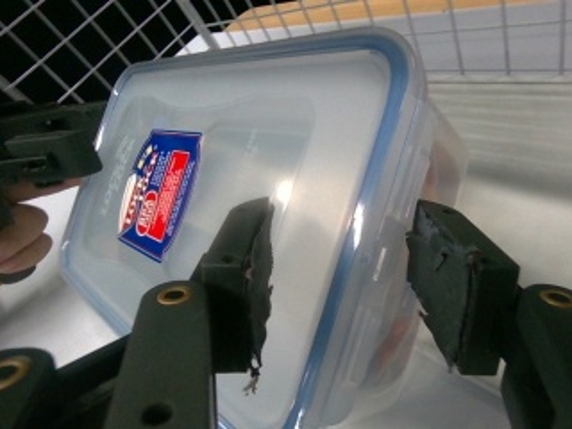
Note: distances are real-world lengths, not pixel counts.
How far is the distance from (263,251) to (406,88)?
51 mm

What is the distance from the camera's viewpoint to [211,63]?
185 mm

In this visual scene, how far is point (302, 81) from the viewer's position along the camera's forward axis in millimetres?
126

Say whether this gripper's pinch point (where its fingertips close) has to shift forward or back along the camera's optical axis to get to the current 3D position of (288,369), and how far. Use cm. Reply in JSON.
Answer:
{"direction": "back", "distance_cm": 1.9}

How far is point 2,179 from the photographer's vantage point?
0.206m

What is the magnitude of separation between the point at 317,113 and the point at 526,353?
7.8 cm

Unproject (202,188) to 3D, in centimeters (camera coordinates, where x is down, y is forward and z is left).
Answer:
(-1.1, 16.7, 3.5)

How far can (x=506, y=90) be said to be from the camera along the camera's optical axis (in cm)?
20.3

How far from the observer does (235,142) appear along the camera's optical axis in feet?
0.527

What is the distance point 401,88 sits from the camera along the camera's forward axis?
0.090 metres

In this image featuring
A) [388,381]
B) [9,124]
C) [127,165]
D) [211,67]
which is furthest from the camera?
[9,124]

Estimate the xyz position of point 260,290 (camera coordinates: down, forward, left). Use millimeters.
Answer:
(17, 85, 6)

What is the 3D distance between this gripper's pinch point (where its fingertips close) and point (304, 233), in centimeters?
1.6

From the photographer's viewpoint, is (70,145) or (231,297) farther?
(70,145)

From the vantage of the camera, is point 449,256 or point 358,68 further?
point 358,68

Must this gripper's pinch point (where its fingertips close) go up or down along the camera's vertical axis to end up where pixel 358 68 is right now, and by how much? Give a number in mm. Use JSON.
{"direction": "up", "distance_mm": 44}

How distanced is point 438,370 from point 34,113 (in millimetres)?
271

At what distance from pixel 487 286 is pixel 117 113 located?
23.2 centimetres

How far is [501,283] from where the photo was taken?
7.0 cm

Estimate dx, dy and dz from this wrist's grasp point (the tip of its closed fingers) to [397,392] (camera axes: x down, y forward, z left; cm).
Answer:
(6.4, 3.9, -3.0)

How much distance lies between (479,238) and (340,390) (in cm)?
4.7

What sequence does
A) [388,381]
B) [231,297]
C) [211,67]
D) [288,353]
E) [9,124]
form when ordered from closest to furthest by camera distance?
[231,297] → [288,353] → [388,381] → [211,67] → [9,124]

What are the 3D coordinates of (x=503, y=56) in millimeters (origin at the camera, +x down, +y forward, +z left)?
(-93, 221, -127)

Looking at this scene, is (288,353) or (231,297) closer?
(231,297)

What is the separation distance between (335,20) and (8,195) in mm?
305

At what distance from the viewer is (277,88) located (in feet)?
0.460

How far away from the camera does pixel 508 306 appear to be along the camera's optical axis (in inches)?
2.79
